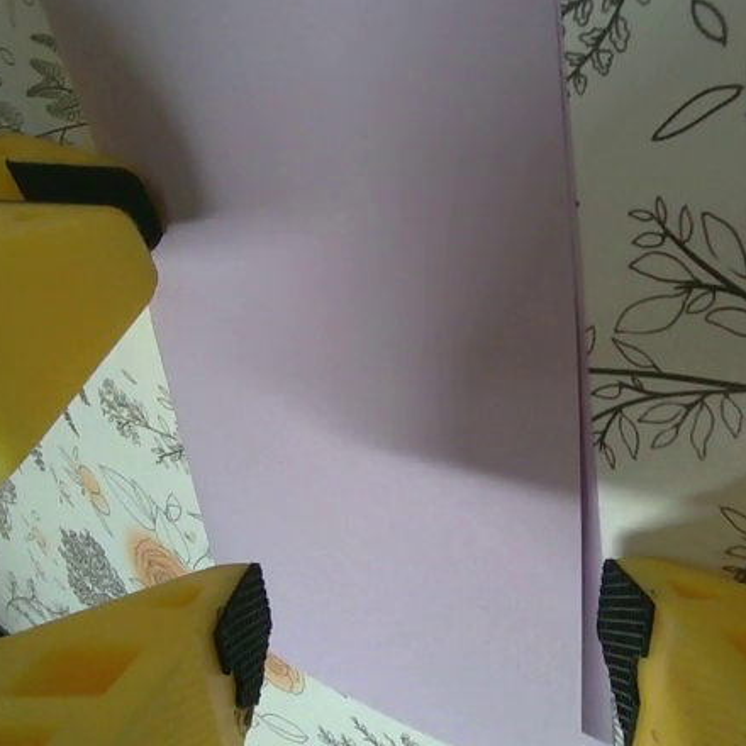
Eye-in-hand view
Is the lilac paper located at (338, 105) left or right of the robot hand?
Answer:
left
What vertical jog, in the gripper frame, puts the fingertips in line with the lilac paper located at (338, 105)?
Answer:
up: 6.2 cm
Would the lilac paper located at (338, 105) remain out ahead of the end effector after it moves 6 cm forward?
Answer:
nope
